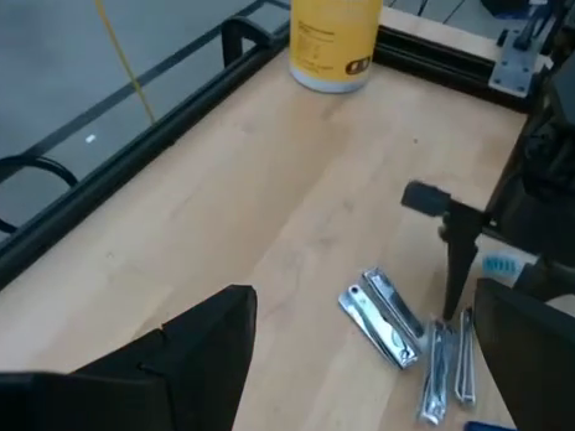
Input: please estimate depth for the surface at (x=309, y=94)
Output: Looking through the camera, the surface at (x=309, y=94) is about 506 mm away.
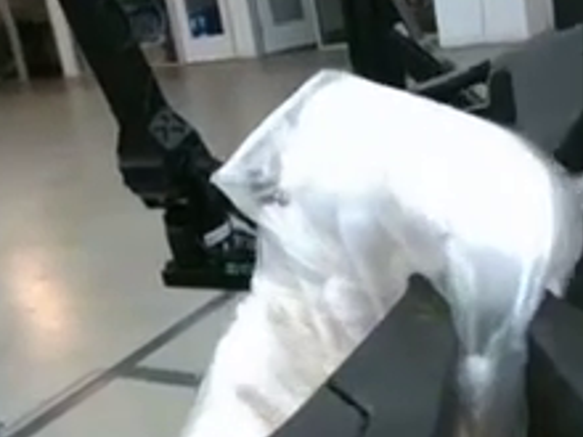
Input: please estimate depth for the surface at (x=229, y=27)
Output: Looking through the camera, the surface at (x=229, y=27) is about 5479 mm away.
